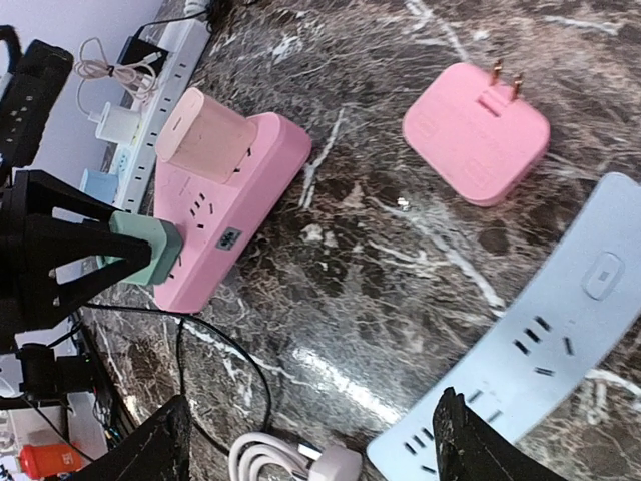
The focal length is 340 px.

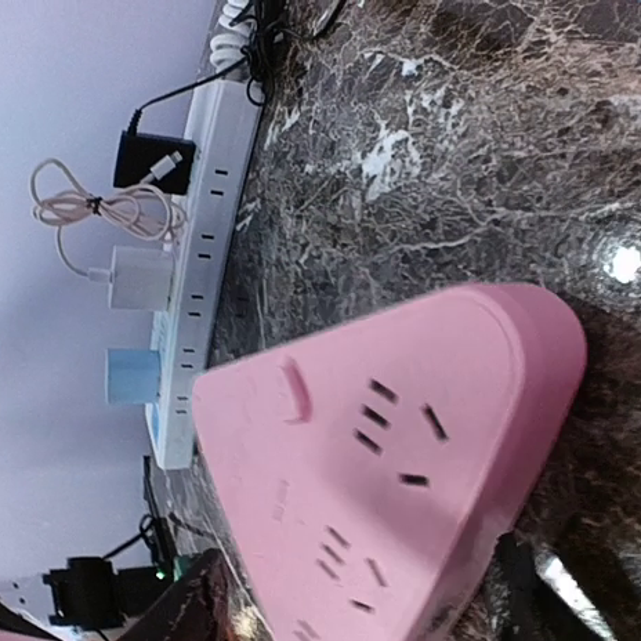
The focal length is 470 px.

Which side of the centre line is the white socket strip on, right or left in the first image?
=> right
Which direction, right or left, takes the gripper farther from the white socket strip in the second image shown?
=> right
